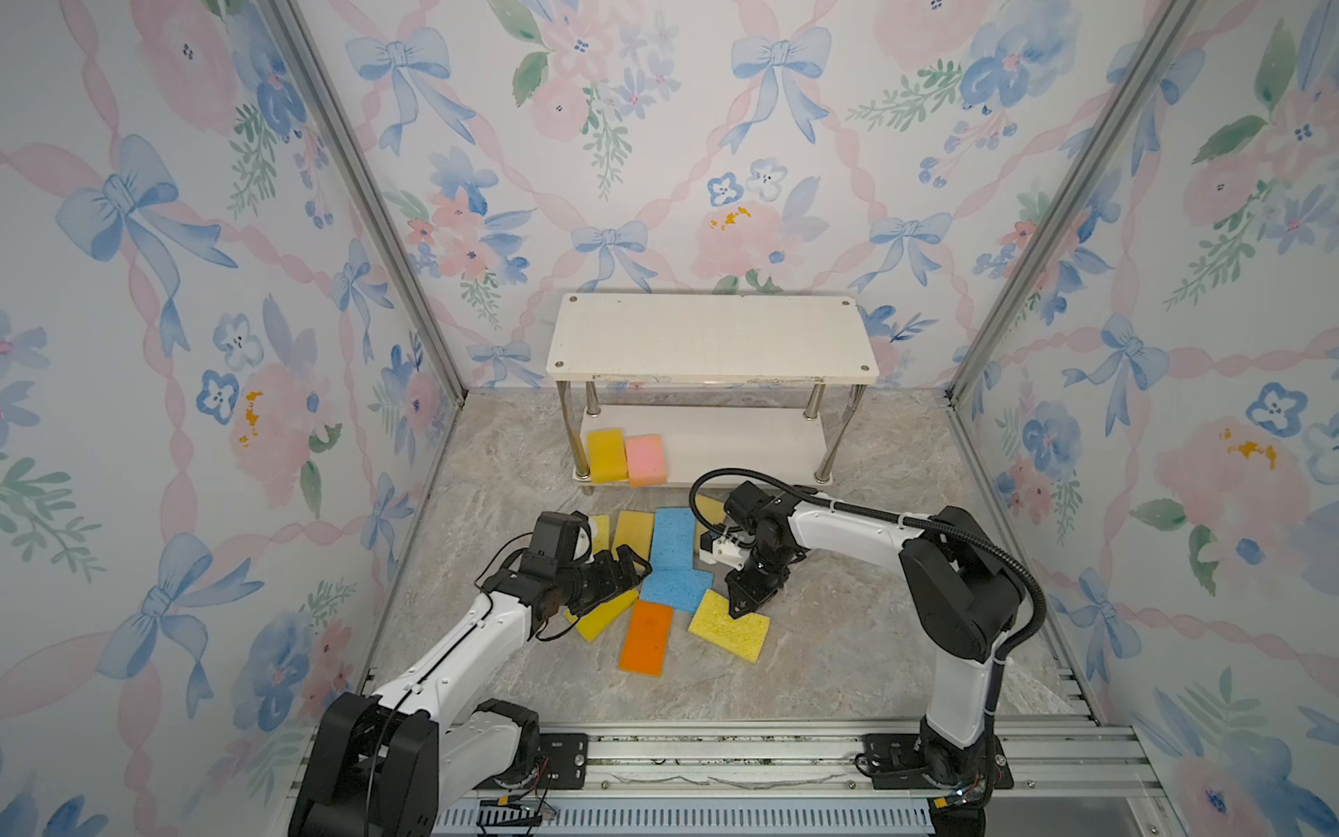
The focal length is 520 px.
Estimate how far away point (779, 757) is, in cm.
77.1
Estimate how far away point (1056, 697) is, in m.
0.818
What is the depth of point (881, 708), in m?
0.808
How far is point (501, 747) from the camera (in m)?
0.612
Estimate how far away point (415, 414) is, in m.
1.090
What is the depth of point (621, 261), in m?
1.016
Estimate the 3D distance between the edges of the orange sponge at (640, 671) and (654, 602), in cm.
11.4
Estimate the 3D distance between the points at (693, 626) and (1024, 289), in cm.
89.7
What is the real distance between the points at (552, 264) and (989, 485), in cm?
102.6
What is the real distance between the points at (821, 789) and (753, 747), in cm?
10.6
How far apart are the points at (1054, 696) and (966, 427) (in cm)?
60.9
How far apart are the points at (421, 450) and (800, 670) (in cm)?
86.8
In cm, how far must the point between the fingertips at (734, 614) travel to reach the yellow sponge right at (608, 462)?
35.7
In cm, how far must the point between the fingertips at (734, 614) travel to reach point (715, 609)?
3.4
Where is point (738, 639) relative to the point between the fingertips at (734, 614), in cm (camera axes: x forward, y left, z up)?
-2.8, -0.4, -3.3
